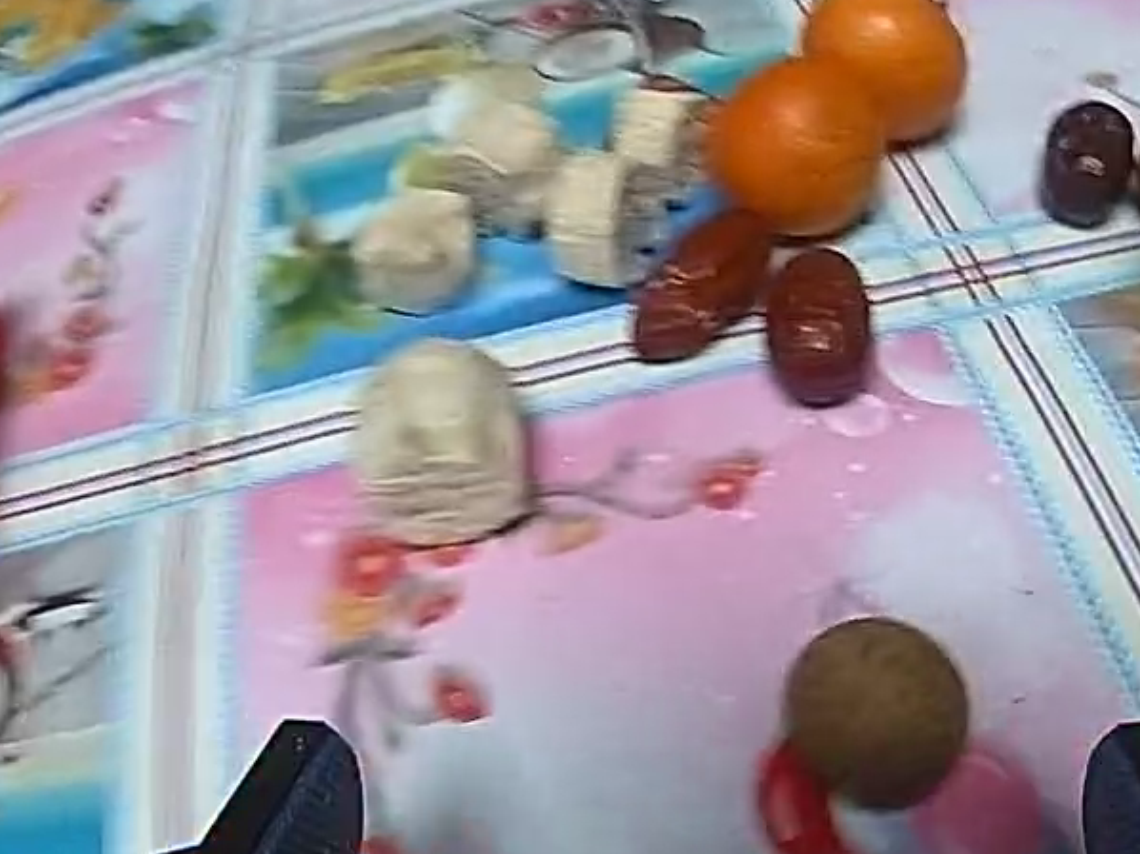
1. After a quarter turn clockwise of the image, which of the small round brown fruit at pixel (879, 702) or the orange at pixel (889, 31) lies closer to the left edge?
the small round brown fruit
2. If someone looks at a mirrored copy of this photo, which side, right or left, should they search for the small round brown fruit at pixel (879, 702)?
left
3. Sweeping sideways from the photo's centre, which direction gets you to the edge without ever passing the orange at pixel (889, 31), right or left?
left
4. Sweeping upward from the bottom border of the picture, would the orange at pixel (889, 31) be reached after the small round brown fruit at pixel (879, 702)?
yes
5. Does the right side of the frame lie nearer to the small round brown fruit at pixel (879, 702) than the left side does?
yes
